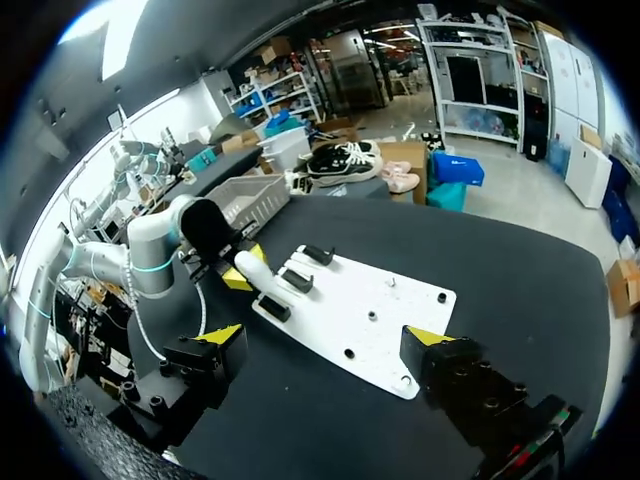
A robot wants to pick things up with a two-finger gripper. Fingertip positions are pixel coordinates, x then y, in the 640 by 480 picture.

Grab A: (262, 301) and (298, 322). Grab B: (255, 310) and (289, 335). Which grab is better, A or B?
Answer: A

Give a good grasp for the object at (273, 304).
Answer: [[270, 322], [285, 302]]

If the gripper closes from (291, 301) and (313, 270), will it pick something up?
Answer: Yes

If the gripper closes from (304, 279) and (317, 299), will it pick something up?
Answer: No

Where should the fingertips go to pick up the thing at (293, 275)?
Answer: [[293, 295], [308, 275]]

